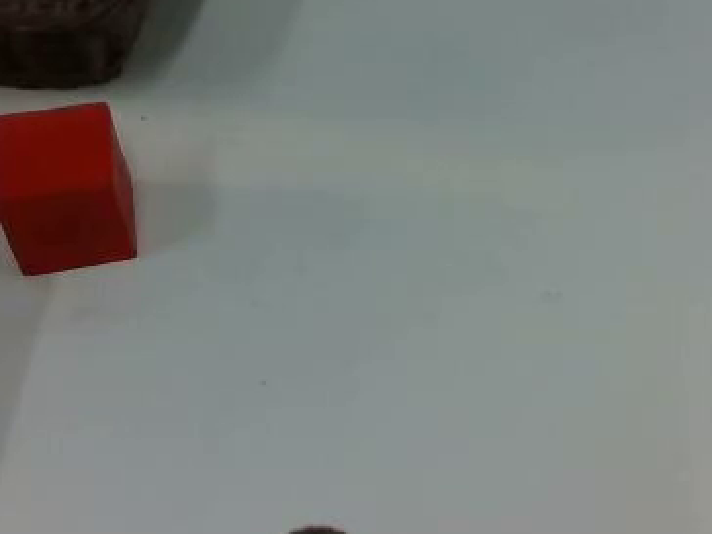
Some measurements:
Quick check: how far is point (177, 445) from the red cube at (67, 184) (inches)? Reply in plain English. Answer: From point (177, 445) to the red cube at (67, 184) it is 4 in.
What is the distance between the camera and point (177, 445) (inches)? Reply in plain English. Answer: Point (177, 445) appears at a camera distance of 18 in.
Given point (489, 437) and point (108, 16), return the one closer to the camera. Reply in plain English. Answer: Between point (489, 437) and point (108, 16), the one that comes first in depth is point (489, 437).
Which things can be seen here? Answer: A red cube, a dark object cut off at the top left corner, a small dark tip at the bottom edge, and a pale surface.
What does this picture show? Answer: A mostly bare, pale surface seen from above, with a red cube near the left edge and dark objects partly in view at the top left and bottom.
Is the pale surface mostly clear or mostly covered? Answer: Mostly clear
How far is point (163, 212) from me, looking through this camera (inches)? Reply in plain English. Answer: Relative to the camera, point (163, 212) sits at a depth of 21 in.
